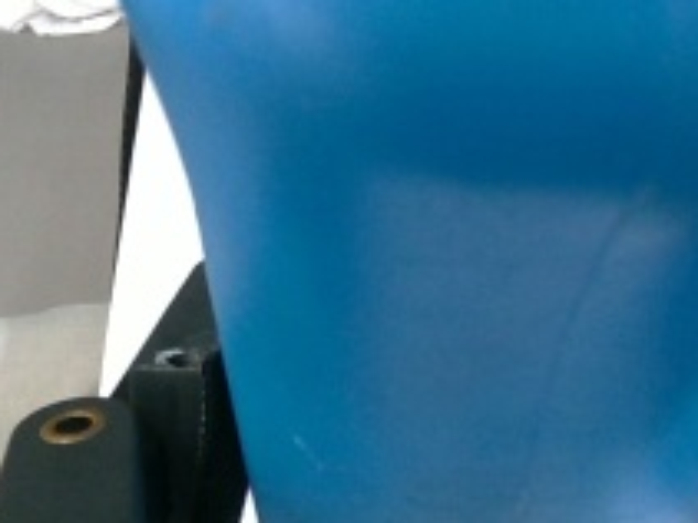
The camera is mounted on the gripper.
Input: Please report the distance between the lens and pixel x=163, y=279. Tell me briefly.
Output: Roughly 30.5 cm from the viewpoint.
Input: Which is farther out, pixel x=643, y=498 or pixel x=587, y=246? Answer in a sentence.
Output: Pixel x=643, y=498 is the more distant one.
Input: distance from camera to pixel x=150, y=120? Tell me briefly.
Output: Estimated at 38.2 cm.
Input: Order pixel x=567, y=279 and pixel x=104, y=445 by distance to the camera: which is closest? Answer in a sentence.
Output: I'd say pixel x=567, y=279.
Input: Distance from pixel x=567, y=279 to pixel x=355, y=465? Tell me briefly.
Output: approx 2.7 cm
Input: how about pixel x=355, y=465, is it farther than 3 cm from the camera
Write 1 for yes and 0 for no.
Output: 1
